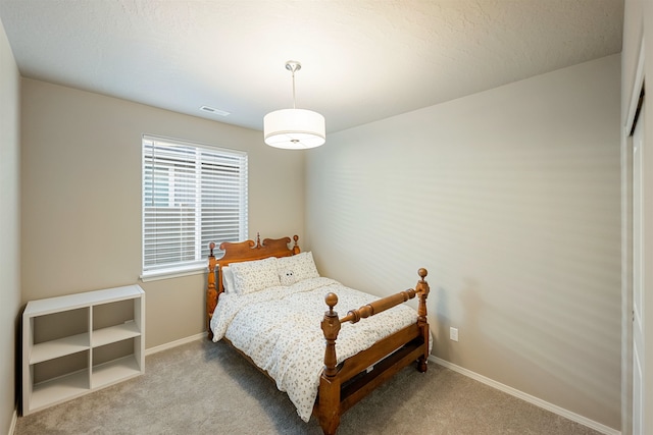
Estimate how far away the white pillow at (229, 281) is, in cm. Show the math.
Endpoints: (224, 266), (230, 293)
Real span: about 31.3 cm
Span in pixels = sqrt((230 - 224)^2 + (293 - 266)^2) = 28 px
Focal length: about 280 px
Distance from the camera = focal length * real span / span in pixels = 280 * 31.3 / 28 = 313.0 cm
